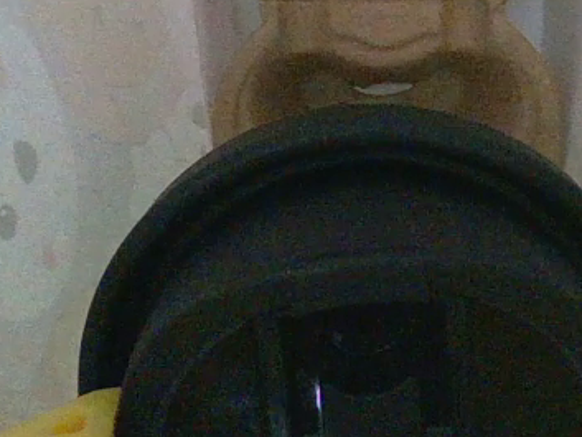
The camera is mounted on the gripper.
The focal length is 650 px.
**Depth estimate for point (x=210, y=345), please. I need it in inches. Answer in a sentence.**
The z-distance from the camera to point (x=210, y=345) is 3.0 in.

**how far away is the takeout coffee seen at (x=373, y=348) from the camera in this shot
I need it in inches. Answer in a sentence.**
The takeout coffee seen at (x=373, y=348) appears at a camera distance of 3.0 in.

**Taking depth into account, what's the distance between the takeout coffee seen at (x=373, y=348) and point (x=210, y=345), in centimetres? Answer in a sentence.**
The estimated distance from point (x=210, y=345) to the takeout coffee seen at (x=373, y=348) is 1.9 cm.

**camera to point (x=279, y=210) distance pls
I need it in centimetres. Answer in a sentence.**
The depth of point (x=279, y=210) is 8.4 cm.

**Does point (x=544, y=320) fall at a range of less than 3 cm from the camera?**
No

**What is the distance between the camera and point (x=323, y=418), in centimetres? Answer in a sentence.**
In this image, the depth of point (x=323, y=418) is roughly 7.9 cm.

